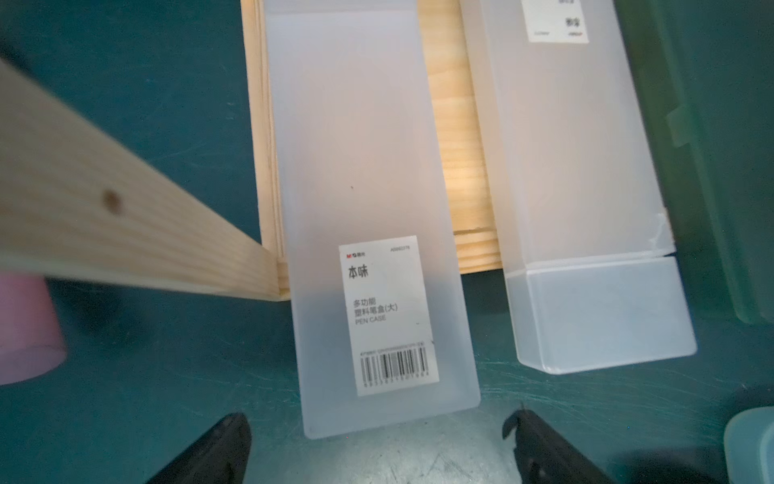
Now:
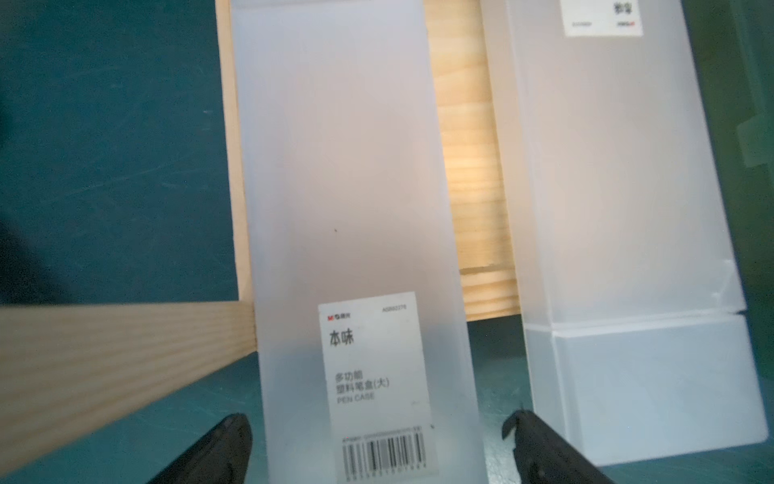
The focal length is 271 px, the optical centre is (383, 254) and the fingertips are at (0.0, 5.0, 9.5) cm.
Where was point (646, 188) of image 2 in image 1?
[597, 161]
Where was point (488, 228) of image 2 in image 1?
[474, 198]
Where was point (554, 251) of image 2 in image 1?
[526, 211]
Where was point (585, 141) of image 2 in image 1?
[548, 124]
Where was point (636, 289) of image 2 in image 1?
[591, 238]
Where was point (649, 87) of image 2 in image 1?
[596, 83]
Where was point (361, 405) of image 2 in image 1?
[375, 325]
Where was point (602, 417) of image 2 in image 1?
[567, 335]
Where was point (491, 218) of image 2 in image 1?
[475, 190]
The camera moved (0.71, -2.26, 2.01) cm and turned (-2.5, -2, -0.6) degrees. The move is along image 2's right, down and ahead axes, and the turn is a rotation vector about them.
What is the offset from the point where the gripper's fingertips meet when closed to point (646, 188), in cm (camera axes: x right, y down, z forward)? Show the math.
In image 1: (597, 161)
Lens distortion: small, but non-square pixels can throw off triangulation
Estimated depth ~ 11.0 cm
Right of the camera ~ 10.7 cm
Down from the camera ~ -2.5 cm
Offset = (right, down, depth) - fingertips = (10.7, -2.5, 11.0) - (0.0, 5.0, 9.5) = (10.7, -7.5, 1.5) cm
Would closing now pinch that exact spot? no
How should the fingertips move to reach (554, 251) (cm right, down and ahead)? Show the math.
In image 1: (526, 211)
Lens distortion: small
Without the rotation = (526, 211) rotated by (2.5, 2, 0.6) degrees = (540, 199)
Parallax in y = 199 - 251 = -52 px
Pixels from centre = 199 - 254 = -55 px
Depth = (focal length * move down - pixels from centre * move ahead) / parallax = (271 * (-2.26) - (-55) * 2.01) / (-52) = (-612.46 - (-110.55)) / (-52) = -501.91 / (-52) = 9.7 cm
Right of the camera = (x - centre x) * depth / focal length = (554 - 383) * 9.7 / 271 = 6.1 cm
Down from the camera = (y - centre y) * depth / focal length = (251 - 254) * 9.7 / 271 = -0.1 cm
Offset = (right, down, depth) - fingertips = (6.1, -0.1, 9.7) - (0.0, 5.0, 9.5) = (6.1, -5.1, 0.2) cm
Would closing now pinch that exact spot? no
